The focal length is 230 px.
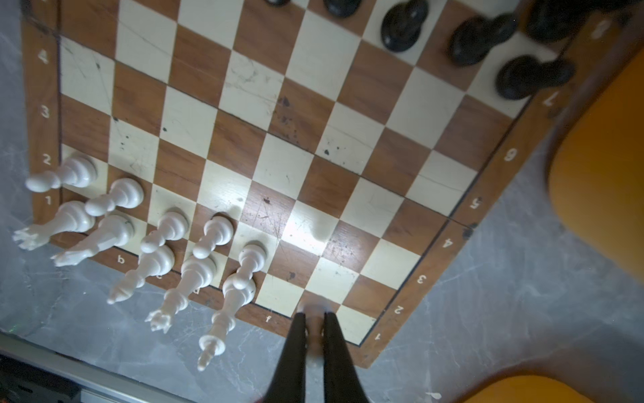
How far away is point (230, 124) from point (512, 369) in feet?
0.844

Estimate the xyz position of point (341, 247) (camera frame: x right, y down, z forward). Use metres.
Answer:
(0.015, 0.028, 0.130)

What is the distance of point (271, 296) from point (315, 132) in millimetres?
101

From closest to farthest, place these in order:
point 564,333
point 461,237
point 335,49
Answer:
point 335,49 → point 461,237 → point 564,333

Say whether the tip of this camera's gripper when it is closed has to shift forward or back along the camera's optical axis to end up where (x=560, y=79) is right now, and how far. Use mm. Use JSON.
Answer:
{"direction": "back", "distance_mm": 18}

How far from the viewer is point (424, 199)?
0.117 meters

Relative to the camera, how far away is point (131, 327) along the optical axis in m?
0.191

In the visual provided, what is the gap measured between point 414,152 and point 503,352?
16.9 cm

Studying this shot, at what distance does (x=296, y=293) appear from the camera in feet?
0.473

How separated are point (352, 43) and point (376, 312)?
0.465 feet

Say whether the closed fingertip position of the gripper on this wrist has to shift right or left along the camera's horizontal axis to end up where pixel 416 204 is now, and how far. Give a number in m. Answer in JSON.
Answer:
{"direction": "right", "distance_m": 0.054}

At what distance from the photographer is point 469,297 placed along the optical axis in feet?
0.506

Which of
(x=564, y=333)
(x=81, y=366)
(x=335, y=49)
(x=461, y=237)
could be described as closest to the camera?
(x=335, y=49)

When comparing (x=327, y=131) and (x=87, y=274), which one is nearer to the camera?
(x=327, y=131)

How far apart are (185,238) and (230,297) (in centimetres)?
4.3

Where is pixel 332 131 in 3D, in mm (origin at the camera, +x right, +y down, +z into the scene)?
(8, -29, 109)

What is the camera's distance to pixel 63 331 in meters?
0.200

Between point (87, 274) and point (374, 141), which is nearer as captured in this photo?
point (374, 141)

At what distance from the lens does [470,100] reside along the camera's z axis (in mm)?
101

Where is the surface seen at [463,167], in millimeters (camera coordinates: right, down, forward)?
(73, -13, 110)

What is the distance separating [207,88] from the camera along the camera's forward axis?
0.107m

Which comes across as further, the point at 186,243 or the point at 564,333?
the point at 564,333

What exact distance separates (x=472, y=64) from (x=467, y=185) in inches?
2.02

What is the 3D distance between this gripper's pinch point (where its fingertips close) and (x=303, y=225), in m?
0.048

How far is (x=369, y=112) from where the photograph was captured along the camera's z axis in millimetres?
105

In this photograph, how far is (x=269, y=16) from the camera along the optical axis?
0.096 metres

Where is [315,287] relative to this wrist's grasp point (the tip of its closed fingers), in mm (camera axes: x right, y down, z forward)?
(1, 4, 47)
